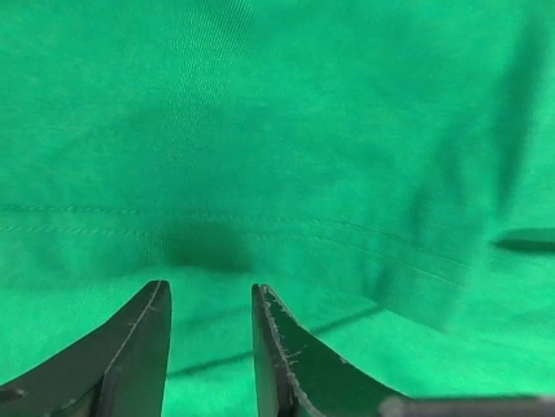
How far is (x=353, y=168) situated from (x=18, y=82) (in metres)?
0.096

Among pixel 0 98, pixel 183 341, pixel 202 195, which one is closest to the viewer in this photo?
pixel 0 98

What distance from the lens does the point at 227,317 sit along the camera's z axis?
0.178 meters

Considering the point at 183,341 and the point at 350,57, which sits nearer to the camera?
the point at 350,57

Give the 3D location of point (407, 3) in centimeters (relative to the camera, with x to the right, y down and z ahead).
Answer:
(3.4, -5.3, 13.3)

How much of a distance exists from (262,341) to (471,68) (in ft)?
0.305

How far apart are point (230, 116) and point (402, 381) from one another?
13.4 centimetres

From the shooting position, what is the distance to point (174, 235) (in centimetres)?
15.7

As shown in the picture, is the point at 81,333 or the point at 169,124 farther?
the point at 81,333

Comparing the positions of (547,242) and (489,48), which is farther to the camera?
(547,242)

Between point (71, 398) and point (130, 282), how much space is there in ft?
0.324

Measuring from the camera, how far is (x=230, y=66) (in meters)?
0.135

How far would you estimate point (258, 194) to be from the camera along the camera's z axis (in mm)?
154

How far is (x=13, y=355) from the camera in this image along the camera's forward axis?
0.548ft

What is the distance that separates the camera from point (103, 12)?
0.122m

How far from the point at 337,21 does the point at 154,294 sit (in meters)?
0.085

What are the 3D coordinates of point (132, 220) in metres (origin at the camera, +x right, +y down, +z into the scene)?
(-0.045, 0.004, 0.153)

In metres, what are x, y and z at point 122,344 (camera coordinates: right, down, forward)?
(-0.029, 0.025, 0.092)

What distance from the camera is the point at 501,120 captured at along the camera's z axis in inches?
5.64

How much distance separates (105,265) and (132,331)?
65mm

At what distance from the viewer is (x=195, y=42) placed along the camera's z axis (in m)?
0.130

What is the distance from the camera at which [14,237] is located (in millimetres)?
148

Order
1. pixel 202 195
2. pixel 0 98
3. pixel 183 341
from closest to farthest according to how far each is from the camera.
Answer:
1. pixel 0 98
2. pixel 202 195
3. pixel 183 341
